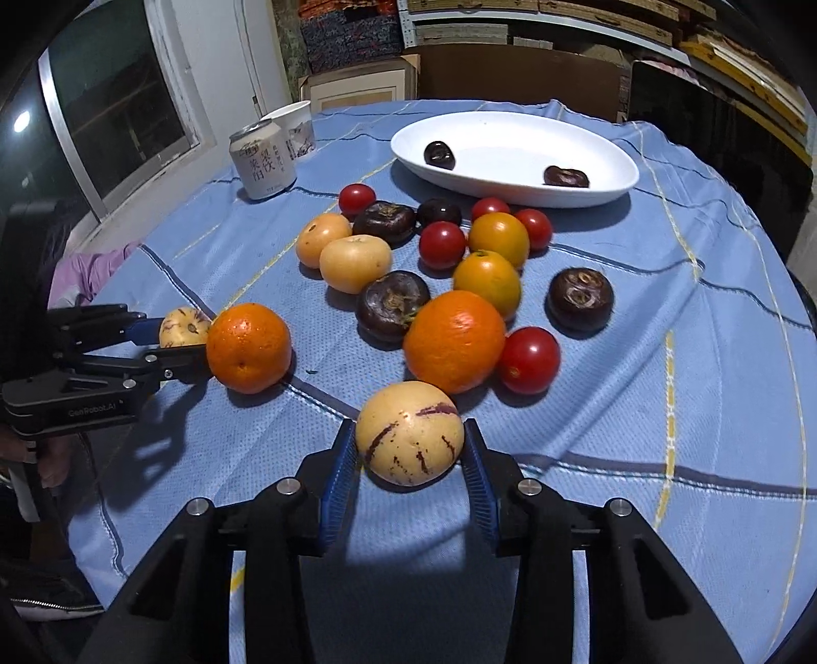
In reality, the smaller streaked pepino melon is four centimetres wide.
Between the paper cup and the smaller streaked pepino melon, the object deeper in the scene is the paper cup.
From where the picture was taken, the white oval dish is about thirty-two centimetres away.
